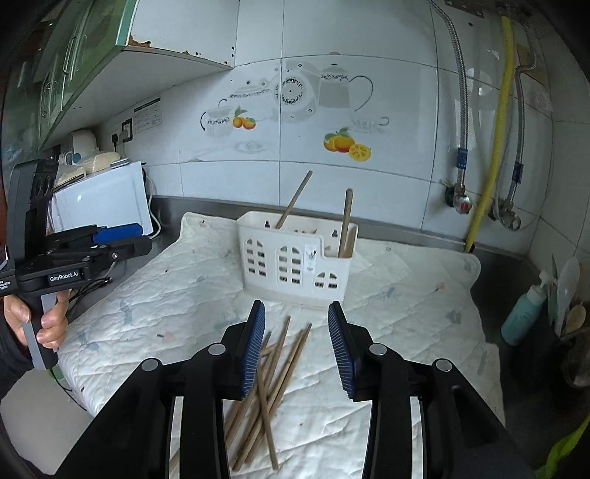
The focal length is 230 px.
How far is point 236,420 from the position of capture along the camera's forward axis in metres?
0.204

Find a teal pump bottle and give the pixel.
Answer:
[524,313]

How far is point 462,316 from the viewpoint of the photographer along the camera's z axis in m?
0.345

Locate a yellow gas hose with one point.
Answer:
[495, 155]

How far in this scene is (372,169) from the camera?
425mm

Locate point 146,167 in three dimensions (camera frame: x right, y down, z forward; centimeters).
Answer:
(-52.1, -29.5, 63.5)

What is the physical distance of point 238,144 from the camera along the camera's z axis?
1.624 feet

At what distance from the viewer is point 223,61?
14.14 inches

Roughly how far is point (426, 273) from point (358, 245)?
0.551 feet

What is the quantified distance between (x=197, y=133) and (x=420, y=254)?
0.626 meters

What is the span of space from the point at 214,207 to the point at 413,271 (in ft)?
1.702

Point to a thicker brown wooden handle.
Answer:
(346, 225)

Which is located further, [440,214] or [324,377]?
[440,214]

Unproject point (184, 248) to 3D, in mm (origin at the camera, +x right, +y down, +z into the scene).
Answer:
(-299, -5, 568)

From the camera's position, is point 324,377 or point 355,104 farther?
point 355,104

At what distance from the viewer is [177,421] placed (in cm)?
18.9

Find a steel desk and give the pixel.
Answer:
(494, 258)

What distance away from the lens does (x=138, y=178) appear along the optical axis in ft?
1.759

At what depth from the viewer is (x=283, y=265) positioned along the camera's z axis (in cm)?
36.8

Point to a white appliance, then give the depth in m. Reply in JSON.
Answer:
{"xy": [107, 199], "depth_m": 0.455}

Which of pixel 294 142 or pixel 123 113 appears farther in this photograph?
pixel 123 113

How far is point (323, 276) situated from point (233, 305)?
17.0 cm
